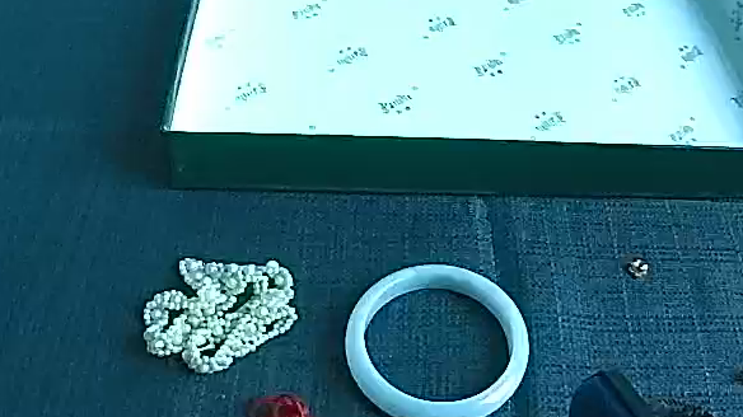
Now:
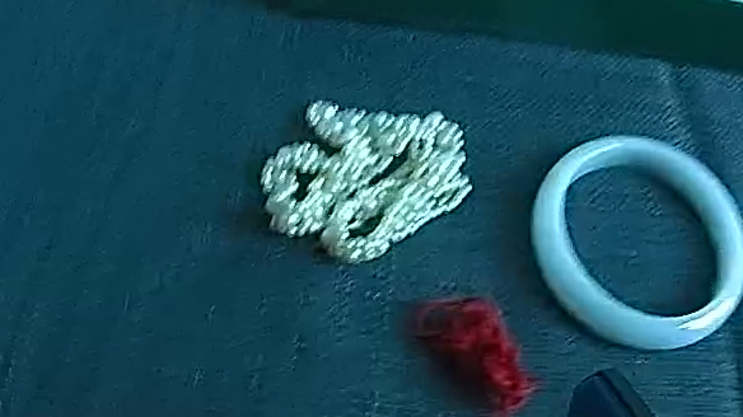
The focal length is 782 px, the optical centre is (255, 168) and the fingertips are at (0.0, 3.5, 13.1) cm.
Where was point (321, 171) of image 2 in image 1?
[184, 309]
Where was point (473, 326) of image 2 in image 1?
[287, 415]
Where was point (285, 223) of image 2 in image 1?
[155, 347]
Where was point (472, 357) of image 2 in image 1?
out of view
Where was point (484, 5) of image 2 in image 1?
[320, 172]
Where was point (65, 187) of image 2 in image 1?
[7, 322]
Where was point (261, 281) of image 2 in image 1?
[142, 387]
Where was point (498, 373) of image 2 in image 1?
out of view
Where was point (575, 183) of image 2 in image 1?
[384, 306]
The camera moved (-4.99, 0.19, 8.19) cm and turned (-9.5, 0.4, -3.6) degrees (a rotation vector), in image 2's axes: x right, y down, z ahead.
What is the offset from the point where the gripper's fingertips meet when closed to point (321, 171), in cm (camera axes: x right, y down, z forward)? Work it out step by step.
Same point in image 1: (184, 309)
Lens distortion: small
With the camera's turn undone = (184, 309) rotated by (9.5, -0.4, 3.6) degrees = (175, 173)
Parallax in x = 175 - 321 = -146 px
Pixels from centre = 175 - 255 = -80 px
Depth = (focal length · move right - pixels from centre · move ahead) / parallax = (782 · (-4.99) - (-80) · 8.19) / (-146) = (-3902.18 - (-655.2)) / (-146) = -3246.98 / (-146) = 22.2 cm
Right of the camera = (x - centre x) · depth / focal length = (321 - 255) · 22.2 / 782 = 1.9 cm
Down from the camera = (y - centre y) · depth / focal length = (171 - 168) · 22.2 / 782 = 0.1 cm
From the fingertips = (right, down, depth) - fingertips = (1.9, 0.1, 22.2) - (0.0, 3.5, 13.1) = (1.9, -3.4, 9.1) cm
Would closing now pinch that exact spot? no
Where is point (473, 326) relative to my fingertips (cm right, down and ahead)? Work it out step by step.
Same point in image 1: (287, 415)
Lens distortion: small
With the camera's turn undone = (287, 415) rotated by (9.5, -0.4, 3.6) degrees = (269, 280)
Parallax in x = 269 - 473 = -204 px
Pixels from centre = 269 - 255 = 14 px
Depth = (focal length · move right - pixels from centre · move ahead) / parallax = (782 · (-4.99) - 14 · 8.19) / (-204) = (-3902.18 - 114.66) / (-204) = -4016.84 / (-204) = 19.7 cm
Right of the camera ≈ 5.7 cm
Down from the camera ≈ 4.2 cm
From the fingertips = (right, down, depth) - fingertips = (5.7, 4.2, 19.7) - (0.0, 3.5, 13.1) = (5.7, 0.7, 6.6) cm
Would closing now pinch that exact spot? no
